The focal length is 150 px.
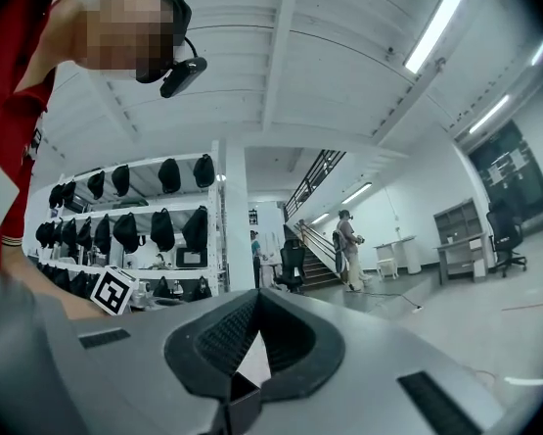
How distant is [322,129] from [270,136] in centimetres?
92.1

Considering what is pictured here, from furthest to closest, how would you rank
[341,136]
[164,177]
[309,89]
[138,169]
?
[341,136] > [309,89] > [138,169] > [164,177]

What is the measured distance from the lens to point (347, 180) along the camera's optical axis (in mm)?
3945

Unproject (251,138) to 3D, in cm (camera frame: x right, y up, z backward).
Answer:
(-25.9, 109.0, -187.9)

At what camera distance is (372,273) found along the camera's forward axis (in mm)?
3642

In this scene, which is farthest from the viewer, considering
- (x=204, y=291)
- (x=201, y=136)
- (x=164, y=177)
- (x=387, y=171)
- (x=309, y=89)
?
(x=387, y=171)

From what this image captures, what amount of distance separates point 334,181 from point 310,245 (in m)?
2.15

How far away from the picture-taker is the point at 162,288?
0.63 metres

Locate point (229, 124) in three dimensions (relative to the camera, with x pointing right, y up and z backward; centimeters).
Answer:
(-58.7, 133.1, -185.5)

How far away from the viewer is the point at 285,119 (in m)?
1.93

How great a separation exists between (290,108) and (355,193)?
3.09m

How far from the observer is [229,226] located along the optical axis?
1.33 metres

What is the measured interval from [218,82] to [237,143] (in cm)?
77.4

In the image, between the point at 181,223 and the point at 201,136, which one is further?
the point at 201,136

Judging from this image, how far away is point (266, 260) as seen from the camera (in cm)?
354.5

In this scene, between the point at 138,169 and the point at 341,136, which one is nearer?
the point at 138,169

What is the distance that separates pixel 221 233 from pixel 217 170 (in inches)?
21.99

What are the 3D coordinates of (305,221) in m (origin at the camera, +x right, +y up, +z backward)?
(1.342, -0.173, -5.732)

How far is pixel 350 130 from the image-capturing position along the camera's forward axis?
2222 mm

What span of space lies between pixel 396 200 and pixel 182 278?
14.451ft

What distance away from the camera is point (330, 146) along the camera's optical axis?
2227 mm

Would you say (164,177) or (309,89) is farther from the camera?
(309,89)

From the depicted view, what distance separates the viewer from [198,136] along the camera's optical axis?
1892mm
